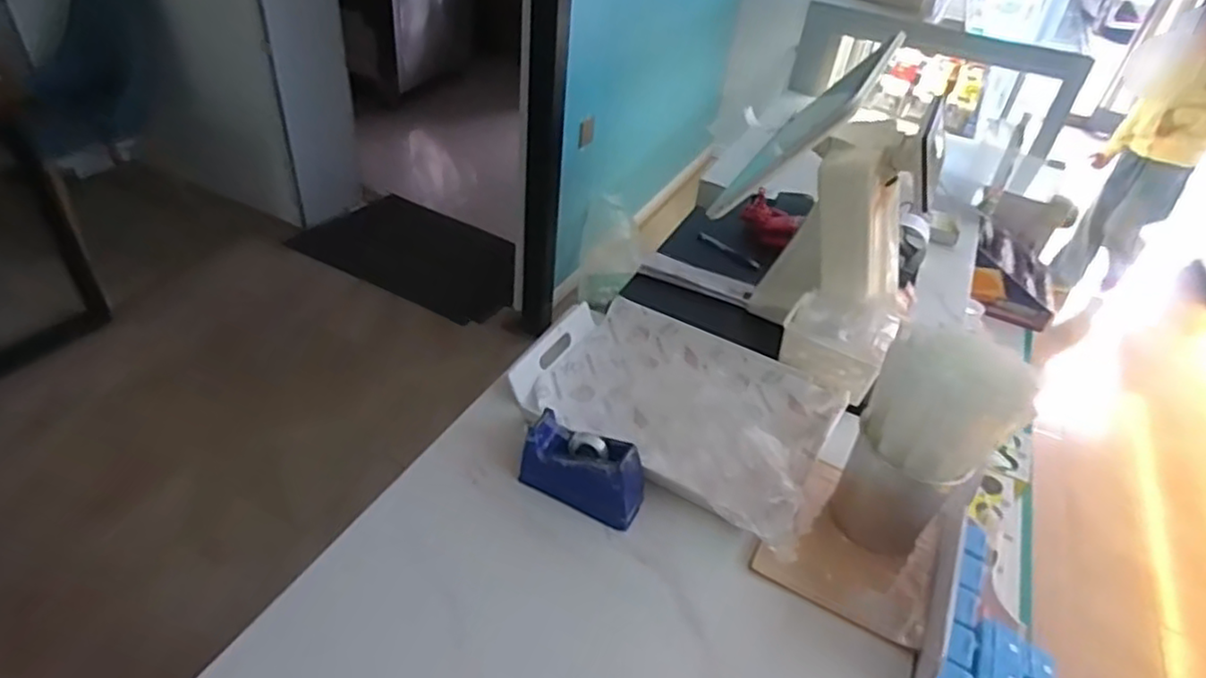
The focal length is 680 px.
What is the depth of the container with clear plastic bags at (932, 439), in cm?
72.6
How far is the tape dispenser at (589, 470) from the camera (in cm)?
75.5
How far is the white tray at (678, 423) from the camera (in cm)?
89.4
